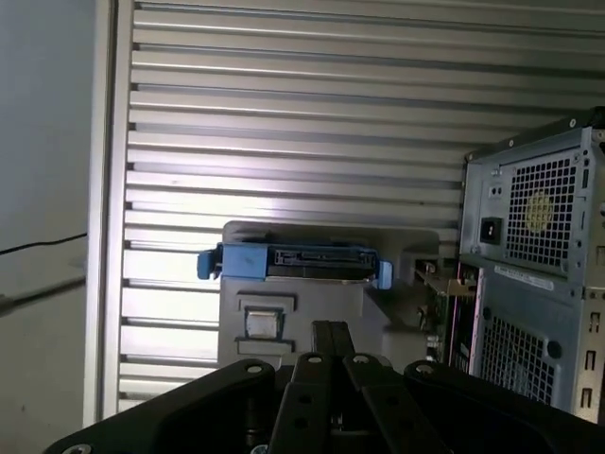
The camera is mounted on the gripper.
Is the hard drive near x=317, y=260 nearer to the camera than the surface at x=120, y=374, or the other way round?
hard drive near x=317, y=260

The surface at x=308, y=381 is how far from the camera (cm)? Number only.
10.0

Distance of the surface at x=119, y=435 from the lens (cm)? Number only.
7.8

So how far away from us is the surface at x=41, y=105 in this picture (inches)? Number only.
44.8

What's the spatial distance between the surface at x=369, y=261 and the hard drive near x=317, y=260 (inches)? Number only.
1.2

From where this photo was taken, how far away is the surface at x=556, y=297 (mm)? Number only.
229

